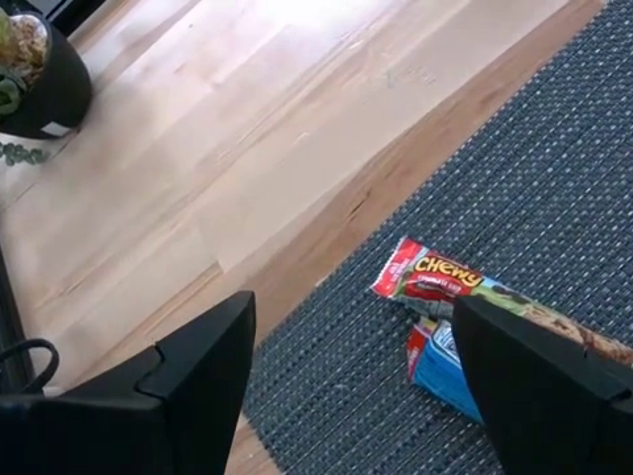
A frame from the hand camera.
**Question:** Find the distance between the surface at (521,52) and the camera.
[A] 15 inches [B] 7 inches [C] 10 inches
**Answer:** C

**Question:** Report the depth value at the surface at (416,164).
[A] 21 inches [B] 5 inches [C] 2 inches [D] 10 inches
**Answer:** D

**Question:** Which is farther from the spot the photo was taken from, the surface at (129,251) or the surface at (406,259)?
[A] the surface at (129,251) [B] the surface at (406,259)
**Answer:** A

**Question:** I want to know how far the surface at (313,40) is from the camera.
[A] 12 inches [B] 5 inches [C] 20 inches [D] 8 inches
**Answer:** A

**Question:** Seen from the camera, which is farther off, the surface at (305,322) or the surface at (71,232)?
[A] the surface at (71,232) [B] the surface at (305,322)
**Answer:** A

